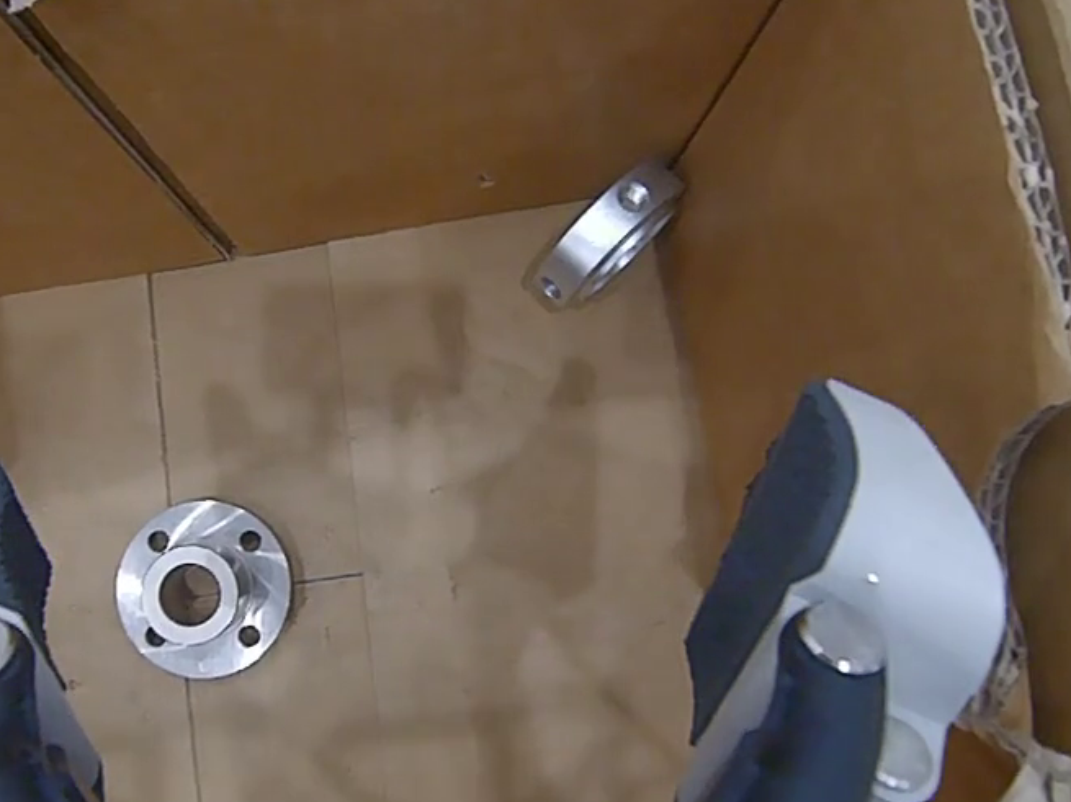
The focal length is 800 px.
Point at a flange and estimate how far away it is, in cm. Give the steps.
Pixel: (205, 574)
Edge pixels: (157, 515), (250, 663)
Span in the image = √((250 − 157)² + (663 − 515)²) = 175 px
Physical span ≈ 5.5 cm
Depth = focal length × physical span / span in the image = 800 × 5.5 / 175 = 25.1 cm
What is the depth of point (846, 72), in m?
0.144
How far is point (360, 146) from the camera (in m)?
0.203
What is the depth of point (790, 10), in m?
0.159
